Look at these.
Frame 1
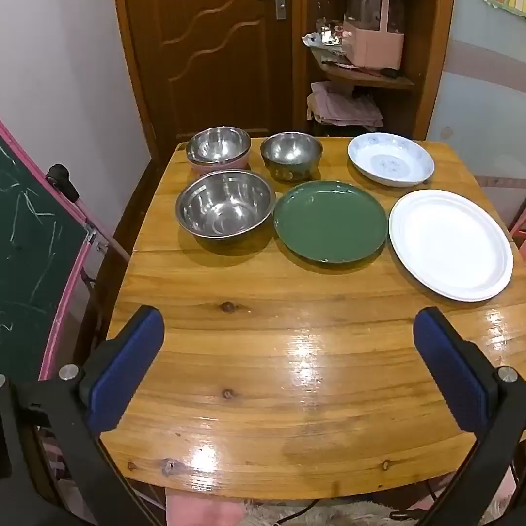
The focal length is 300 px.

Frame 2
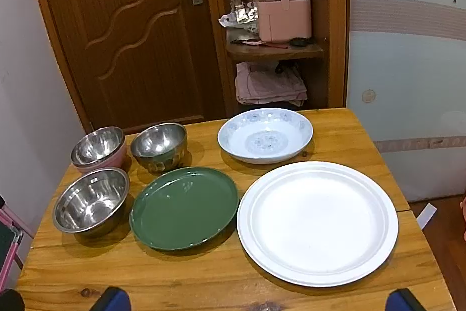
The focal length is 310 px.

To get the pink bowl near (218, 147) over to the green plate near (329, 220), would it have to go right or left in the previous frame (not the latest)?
Right.
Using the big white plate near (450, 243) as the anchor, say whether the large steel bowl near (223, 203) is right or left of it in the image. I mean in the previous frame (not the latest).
Left.
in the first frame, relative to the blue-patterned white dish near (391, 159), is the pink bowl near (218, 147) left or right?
Left.
